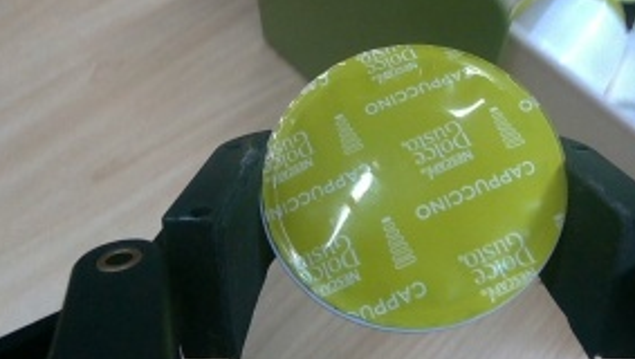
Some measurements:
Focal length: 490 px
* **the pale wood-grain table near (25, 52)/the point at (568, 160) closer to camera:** The point at (568, 160).
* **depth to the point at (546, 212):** 2.9 inches.
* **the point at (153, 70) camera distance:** 11.1 inches.
